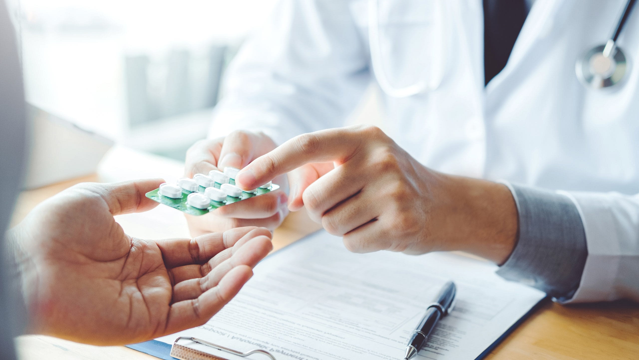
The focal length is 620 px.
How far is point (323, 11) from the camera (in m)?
0.666
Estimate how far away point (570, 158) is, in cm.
54.7
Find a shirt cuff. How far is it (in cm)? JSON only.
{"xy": [547, 243], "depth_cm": 46.0}
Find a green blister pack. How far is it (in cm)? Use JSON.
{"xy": [204, 193], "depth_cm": 39.0}
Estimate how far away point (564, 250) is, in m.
0.458
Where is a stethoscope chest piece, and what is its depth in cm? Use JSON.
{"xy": [602, 67], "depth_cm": 52.3}
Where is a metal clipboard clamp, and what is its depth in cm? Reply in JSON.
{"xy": [202, 355], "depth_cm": 35.5}
